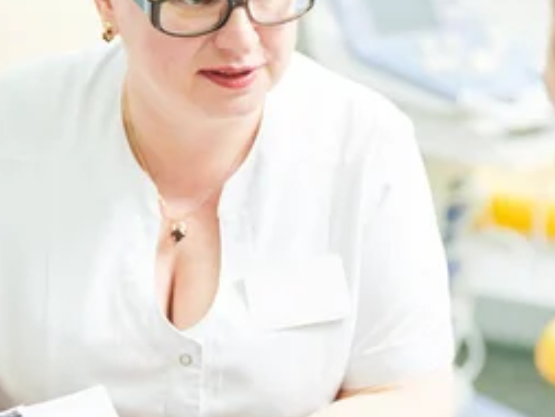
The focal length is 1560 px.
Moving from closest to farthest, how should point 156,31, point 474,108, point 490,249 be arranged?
point 156,31
point 474,108
point 490,249

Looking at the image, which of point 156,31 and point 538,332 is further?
point 538,332

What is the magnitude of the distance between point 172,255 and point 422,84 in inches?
47.2

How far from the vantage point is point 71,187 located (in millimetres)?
1647

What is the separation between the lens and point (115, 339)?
1597 mm

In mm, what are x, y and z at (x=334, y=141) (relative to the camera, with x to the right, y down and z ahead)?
(61, -71, 1665)

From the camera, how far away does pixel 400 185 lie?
1644 mm

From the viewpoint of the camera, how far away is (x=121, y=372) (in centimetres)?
160

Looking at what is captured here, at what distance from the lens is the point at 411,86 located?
276 centimetres

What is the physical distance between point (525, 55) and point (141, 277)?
1542 mm

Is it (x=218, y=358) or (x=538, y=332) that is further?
(x=538, y=332)

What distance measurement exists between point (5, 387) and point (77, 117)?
0.29m

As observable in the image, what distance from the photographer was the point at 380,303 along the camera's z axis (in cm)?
162

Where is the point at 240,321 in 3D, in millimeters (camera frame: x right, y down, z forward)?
(-38, 114, 1583)

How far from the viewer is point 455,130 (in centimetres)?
276

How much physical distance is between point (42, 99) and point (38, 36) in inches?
18.0

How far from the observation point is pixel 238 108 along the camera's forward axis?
1544 millimetres

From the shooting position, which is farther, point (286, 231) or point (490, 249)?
point (490, 249)

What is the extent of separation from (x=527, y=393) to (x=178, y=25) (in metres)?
2.62

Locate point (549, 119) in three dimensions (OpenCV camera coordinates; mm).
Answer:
(483, -158, 2752)

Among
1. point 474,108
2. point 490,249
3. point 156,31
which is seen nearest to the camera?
point 156,31

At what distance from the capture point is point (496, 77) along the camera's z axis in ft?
9.29

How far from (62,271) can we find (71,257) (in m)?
0.02
